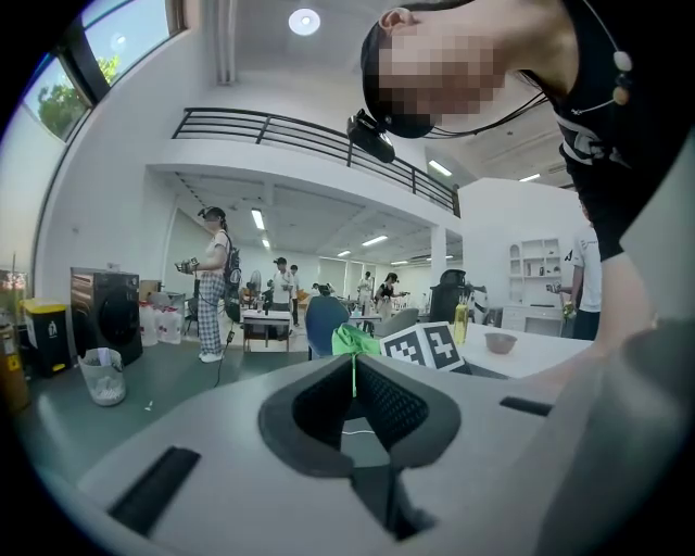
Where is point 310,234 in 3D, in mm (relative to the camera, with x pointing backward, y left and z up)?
(-5143, 1302, 1348)

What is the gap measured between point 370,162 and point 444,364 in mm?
3335

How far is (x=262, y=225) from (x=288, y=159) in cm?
213.7

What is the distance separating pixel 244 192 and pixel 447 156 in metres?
5.369

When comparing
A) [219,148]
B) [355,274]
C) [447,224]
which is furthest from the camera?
[355,274]

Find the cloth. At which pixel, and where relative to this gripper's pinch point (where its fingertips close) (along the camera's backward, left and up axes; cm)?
(355, 340), offset (-20.1, -0.3, -7.6)

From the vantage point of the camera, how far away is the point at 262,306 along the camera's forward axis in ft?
6.608

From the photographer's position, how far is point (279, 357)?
1.897 m

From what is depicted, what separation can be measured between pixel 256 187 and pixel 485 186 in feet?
15.975

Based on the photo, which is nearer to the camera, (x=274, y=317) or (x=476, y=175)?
(x=274, y=317)

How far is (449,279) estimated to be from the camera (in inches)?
55.36

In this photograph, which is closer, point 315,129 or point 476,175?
point 315,129

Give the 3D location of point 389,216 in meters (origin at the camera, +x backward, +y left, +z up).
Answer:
(-3.513, -0.880, 1.326)

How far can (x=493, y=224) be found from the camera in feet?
8.927

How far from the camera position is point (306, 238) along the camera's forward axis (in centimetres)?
542.3

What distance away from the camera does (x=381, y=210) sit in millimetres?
2842

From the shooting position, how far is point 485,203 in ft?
9.447

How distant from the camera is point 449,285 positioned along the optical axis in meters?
1.385
